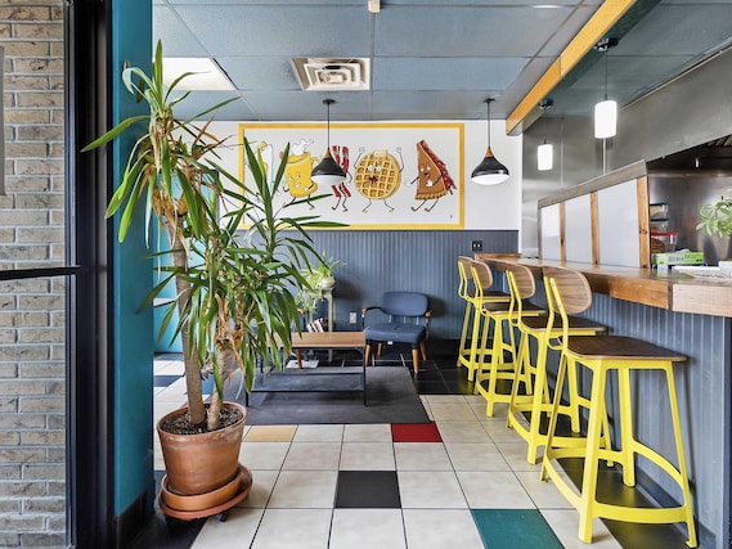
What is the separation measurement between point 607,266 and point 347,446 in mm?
2100

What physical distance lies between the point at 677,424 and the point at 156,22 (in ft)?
12.7

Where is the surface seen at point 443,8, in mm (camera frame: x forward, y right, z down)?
(2910, 507, -1749)

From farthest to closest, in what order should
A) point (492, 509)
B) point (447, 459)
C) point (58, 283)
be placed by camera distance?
point (447, 459) → point (492, 509) → point (58, 283)

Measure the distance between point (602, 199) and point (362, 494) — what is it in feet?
8.95

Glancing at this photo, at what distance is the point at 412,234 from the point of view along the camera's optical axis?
5384 millimetres

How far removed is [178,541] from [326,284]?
3.27 m

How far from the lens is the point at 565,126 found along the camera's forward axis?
492cm

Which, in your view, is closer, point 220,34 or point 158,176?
point 158,176

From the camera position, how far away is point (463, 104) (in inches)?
187

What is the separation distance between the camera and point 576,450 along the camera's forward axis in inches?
91.5

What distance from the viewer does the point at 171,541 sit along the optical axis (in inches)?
75.3

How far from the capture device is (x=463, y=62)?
3.70m

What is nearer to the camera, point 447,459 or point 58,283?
point 58,283

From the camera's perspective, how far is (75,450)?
1.74 metres

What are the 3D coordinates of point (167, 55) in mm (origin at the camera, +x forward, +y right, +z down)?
(3637, -1612, -1780)

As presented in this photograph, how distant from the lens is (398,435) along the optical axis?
2.96m

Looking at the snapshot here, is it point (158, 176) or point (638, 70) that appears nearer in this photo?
point (158, 176)

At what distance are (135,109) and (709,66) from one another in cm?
436

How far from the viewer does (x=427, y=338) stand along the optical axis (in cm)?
537

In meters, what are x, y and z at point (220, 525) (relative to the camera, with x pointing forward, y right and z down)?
(2.01, -0.65, 1.13)

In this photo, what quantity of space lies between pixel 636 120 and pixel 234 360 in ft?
14.9

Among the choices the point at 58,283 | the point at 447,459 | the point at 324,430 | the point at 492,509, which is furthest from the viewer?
the point at 324,430
